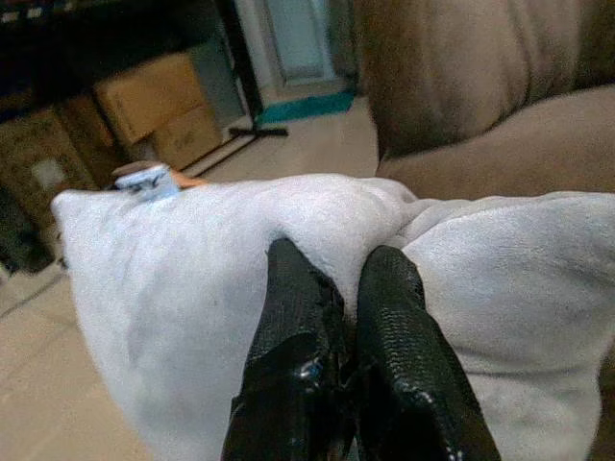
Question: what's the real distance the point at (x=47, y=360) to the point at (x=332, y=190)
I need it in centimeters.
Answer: about 100.8 centimeters

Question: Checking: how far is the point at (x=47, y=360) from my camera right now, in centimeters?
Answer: about 85.8 centimeters

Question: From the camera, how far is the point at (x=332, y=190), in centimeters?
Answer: about 9.1 centimeters

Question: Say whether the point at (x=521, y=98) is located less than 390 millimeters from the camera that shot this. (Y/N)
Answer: N

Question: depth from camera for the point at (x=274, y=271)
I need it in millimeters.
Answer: about 77 millimeters

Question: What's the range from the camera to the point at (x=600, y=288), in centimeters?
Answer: about 8.2 centimeters

